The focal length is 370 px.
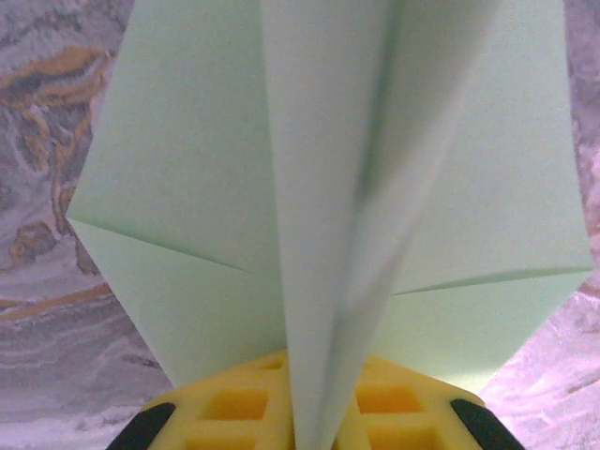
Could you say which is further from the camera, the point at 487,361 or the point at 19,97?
the point at 487,361

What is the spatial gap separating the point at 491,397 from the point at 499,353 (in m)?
0.038

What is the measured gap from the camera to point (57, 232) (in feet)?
0.235

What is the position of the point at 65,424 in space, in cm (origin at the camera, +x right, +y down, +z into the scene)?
(-5.7, 4.7, 8.6)

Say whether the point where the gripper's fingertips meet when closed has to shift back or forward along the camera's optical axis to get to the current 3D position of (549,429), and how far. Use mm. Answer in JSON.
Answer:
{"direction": "forward", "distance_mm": 28}

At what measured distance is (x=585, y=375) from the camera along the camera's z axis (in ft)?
0.377

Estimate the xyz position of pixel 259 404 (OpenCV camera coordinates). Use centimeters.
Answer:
(-0.9, 3.5, 7.1)

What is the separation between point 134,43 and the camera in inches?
2.46

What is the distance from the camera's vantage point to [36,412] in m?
0.084

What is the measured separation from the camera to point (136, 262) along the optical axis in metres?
0.070

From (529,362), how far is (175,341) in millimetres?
100

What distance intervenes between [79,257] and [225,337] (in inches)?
1.33

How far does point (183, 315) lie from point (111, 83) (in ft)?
0.149

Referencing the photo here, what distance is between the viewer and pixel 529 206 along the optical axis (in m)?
0.071

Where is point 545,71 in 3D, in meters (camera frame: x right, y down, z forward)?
(0.045, -0.029, 0.068)

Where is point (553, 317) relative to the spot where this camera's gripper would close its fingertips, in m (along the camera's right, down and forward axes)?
(0.070, -0.009, 0.011)

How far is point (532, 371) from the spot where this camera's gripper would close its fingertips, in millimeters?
70

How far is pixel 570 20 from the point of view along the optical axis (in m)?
0.076

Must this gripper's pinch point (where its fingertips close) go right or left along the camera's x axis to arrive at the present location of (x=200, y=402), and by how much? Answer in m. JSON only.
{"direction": "left", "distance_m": 0.020}

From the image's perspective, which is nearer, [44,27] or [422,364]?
[44,27]

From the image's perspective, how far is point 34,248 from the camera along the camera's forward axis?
0.235 feet

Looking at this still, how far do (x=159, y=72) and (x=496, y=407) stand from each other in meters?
0.128

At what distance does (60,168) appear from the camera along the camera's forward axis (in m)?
0.068
